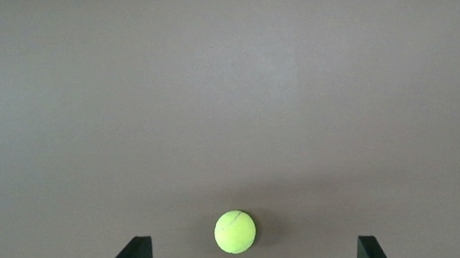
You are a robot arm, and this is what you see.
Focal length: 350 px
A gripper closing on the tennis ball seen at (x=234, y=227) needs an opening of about 6.5 centimeters.
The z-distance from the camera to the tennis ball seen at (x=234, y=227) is 55.3 centimeters.
